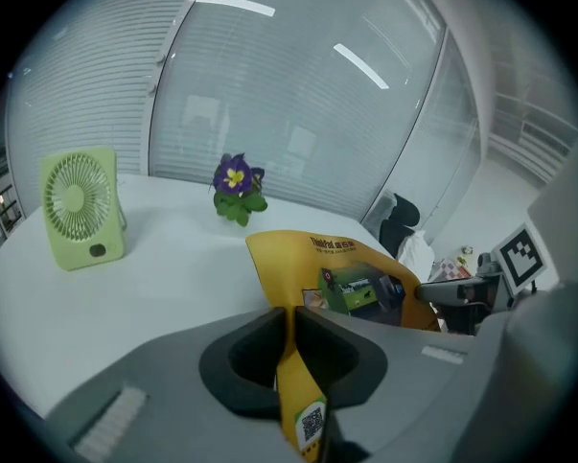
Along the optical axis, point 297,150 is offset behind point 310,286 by 13 in.
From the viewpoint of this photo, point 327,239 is 9 in away.
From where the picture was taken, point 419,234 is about 27 in away.
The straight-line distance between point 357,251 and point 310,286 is 4 in.
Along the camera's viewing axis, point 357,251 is 9 in out.
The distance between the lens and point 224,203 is 8 in.
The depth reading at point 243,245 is 11 in.
